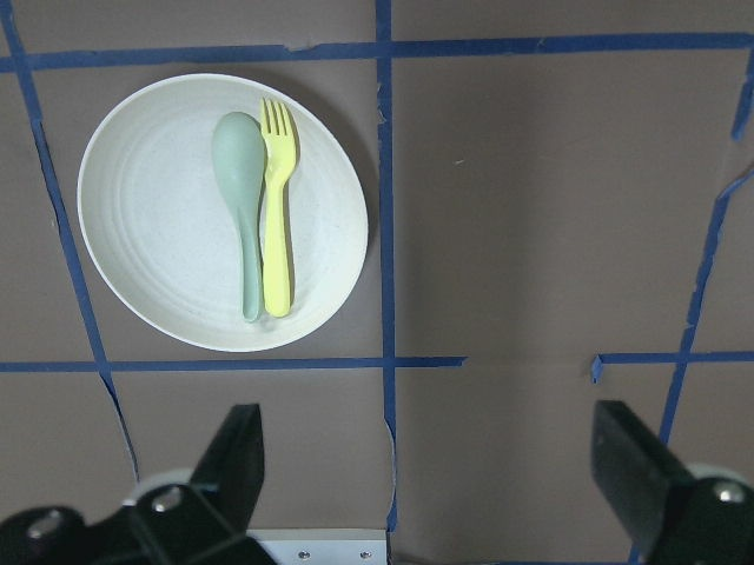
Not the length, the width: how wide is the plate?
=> 19.7 centimeters
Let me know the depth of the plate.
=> 39.9 centimeters
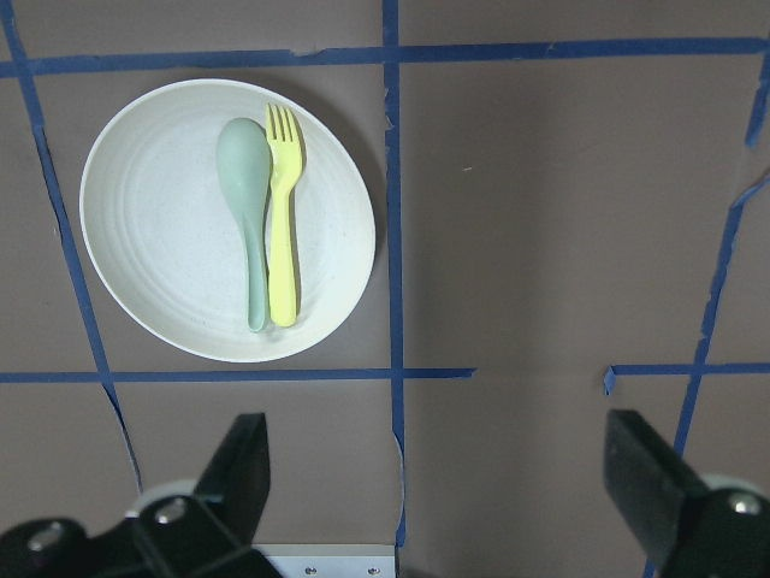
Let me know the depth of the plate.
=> 40.4 centimeters
